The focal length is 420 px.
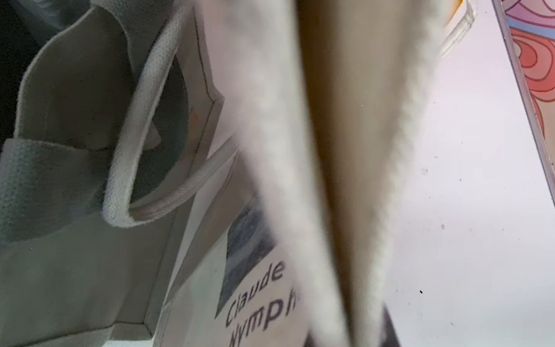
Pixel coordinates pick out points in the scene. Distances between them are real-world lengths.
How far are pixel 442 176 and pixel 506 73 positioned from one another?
246mm

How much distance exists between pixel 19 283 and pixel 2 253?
2.7 centimetres

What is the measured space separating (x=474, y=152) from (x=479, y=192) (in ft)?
0.19

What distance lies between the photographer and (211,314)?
196 millimetres

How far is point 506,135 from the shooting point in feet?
2.05

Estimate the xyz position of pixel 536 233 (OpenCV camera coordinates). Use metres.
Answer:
(0.384, 0.085, 0.591)

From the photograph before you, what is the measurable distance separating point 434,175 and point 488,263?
13.1 cm

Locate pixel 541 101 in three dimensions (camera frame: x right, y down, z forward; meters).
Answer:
(0.488, -0.121, 0.695)

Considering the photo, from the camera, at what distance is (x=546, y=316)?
0.56 metres

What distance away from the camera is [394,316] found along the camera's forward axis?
519 millimetres

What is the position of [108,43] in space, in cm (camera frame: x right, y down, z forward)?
(-8.8, -6.6, 23.0)

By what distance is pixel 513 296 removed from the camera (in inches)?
22.06

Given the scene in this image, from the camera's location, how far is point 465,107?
2.027 feet

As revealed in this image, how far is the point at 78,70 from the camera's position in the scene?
22.2cm

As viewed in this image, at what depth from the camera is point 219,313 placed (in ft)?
0.62

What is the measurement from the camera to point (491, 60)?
0.66 m
